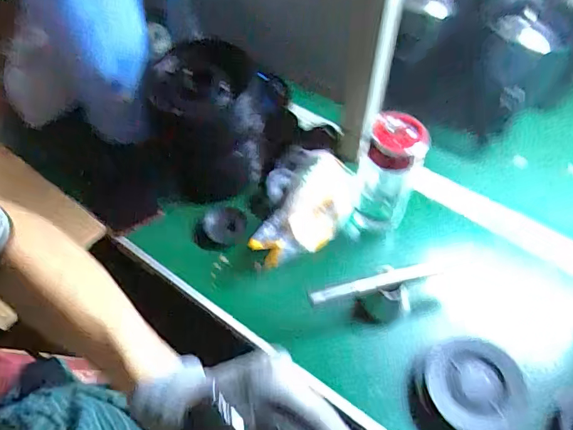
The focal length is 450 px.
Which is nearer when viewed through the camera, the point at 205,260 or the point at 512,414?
the point at 512,414

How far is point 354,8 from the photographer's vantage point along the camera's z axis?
751 mm

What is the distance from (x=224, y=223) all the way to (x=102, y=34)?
1.009 ft

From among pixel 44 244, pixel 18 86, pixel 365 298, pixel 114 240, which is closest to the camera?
pixel 44 244

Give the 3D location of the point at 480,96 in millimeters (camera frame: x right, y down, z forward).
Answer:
(327, -200, 765)

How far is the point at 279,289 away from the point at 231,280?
0.068 m

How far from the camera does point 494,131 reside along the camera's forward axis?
0.753 meters

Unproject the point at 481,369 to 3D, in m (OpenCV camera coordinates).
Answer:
(0.227, 0.180, 0.529)

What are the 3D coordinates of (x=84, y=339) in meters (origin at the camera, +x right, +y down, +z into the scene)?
(-0.149, 0.092, 0.335)

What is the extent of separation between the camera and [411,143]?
519 millimetres

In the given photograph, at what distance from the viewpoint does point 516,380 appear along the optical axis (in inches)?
20.17

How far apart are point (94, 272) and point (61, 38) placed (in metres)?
0.433

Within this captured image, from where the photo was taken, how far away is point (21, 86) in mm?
710

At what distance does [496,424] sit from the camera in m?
0.497

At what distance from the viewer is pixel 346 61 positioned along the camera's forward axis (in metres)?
0.906

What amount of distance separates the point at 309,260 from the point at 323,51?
18.11 inches

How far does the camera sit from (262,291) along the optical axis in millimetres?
607

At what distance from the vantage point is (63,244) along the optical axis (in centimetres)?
36.9

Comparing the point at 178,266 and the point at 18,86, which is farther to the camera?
the point at 18,86

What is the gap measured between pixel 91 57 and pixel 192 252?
1.043 ft

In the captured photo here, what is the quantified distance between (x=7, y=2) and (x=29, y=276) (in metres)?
0.451

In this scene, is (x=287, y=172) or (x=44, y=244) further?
(x=287, y=172)

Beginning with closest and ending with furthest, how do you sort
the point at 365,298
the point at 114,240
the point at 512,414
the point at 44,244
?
the point at 44,244
the point at 512,414
the point at 365,298
the point at 114,240
